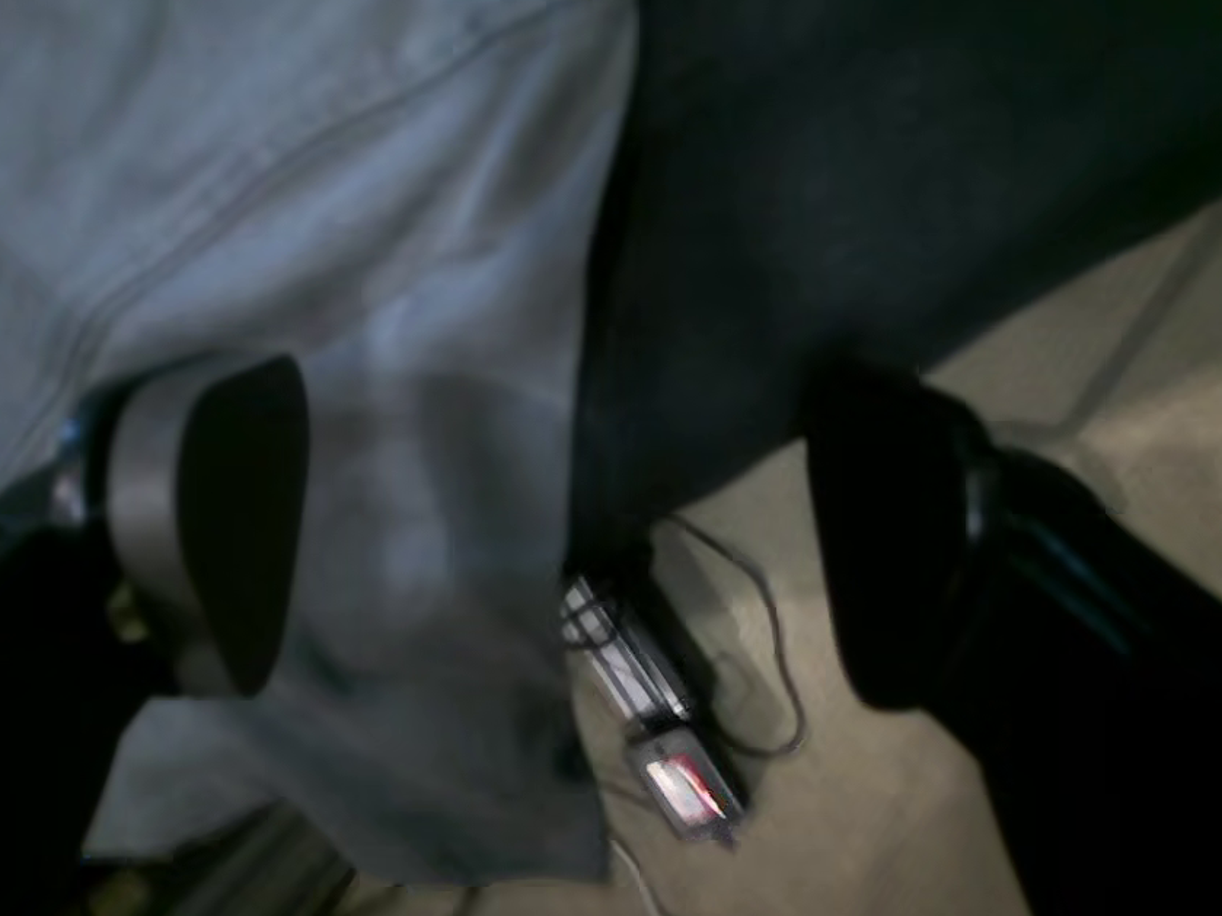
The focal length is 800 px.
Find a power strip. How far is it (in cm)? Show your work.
Position in the image: (670, 747)
Edges: (625, 726), (694, 691)
Size in pixels = sqrt((694 - 625)**2 + (726 - 691)**2) = 77 px
Real size ~ 8.8 cm
Distance = focal length * real size / size in pixels = 800 * 8.8 / 77 = 91.4 cm
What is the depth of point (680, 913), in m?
1.027
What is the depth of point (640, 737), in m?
0.907
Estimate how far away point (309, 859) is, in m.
0.464
